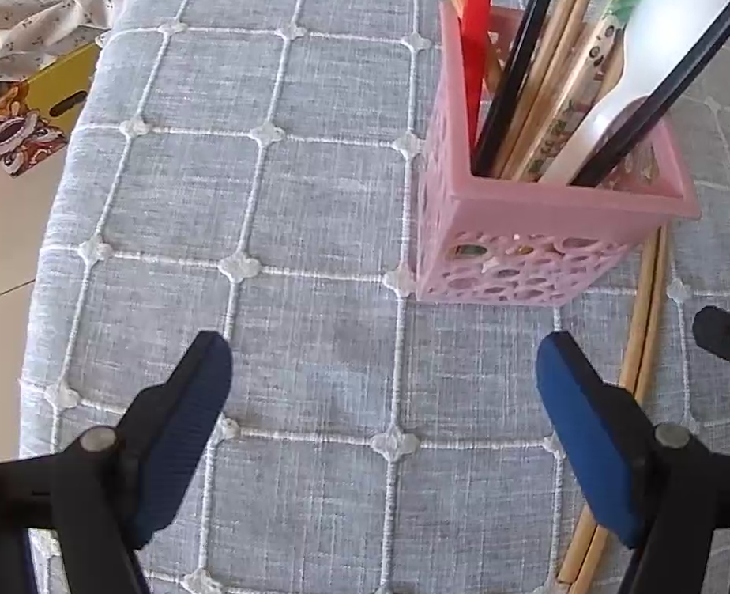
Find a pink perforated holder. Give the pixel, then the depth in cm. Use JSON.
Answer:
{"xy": [551, 223], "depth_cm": 13.0}

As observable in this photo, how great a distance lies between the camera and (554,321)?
0.207 metres

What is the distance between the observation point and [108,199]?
8.23 inches

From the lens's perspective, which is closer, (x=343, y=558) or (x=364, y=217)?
(x=343, y=558)

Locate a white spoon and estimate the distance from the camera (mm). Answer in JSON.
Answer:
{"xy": [665, 9], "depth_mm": 106}

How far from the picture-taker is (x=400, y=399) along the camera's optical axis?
194 mm

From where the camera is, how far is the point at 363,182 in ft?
0.722

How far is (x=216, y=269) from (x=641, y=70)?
181mm

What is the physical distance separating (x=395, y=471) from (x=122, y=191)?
0.576ft

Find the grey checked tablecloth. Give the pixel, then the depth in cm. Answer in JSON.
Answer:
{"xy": [278, 160], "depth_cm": 22.0}

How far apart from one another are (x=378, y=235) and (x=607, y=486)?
0.515 feet

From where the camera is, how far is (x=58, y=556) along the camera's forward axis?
160 mm

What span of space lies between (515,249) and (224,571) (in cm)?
16.6

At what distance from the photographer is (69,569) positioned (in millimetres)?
50

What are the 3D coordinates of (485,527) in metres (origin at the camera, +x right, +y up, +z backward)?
(0.047, -0.097, -0.180)

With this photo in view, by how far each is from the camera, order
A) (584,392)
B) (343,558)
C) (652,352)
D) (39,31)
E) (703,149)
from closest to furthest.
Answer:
(584,392) → (343,558) → (652,352) → (703,149) → (39,31)

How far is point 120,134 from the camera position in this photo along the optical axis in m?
0.219

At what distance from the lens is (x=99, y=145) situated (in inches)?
8.54

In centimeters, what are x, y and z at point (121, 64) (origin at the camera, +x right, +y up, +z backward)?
(-14.2, 12.6, -23.0)

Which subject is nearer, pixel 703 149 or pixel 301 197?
pixel 301 197
